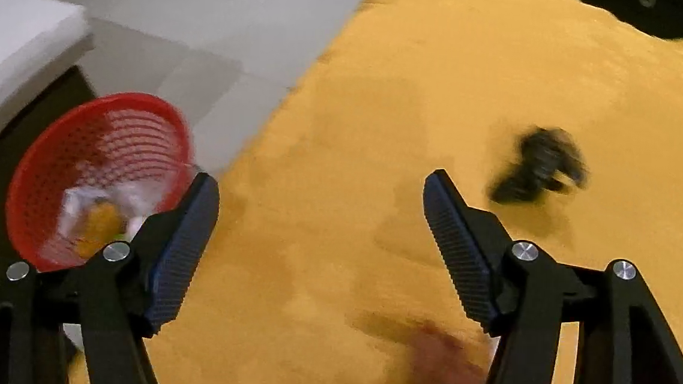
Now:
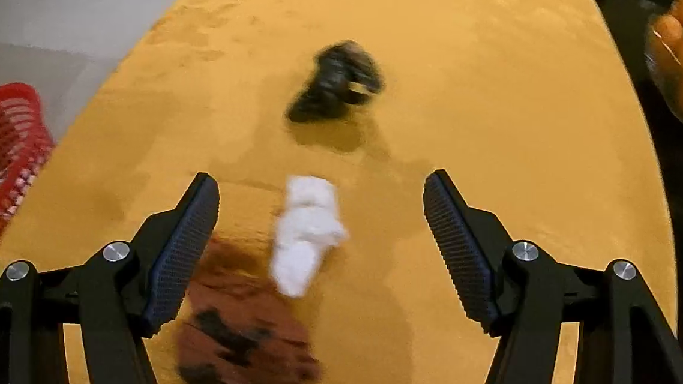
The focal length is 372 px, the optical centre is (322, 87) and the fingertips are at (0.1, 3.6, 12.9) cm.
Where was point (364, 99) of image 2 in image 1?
[562, 187]
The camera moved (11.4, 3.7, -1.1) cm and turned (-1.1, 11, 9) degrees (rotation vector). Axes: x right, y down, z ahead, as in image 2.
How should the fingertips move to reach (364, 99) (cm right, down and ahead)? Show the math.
Same point in image 1: (562, 187)
Lens distortion: too large to triangulate
Estimated depth ≈ 28.1 cm
Right of the camera = (x − centre x) × depth / focal length = (364 − 322) × 28.1 / 372 = 3.2 cm
Down from the camera = (y − centre y) × depth / focal length = (99 − 87) × 28.1 / 372 = 0.9 cm
From the fingertips = (right, down, depth) − fingertips = (3.2, 0.9, 28.1) − (0.1, 3.6, 12.9) = (3.1, -2.7, 15.2) cm
If I closed now, would that point be between the fingertips? no
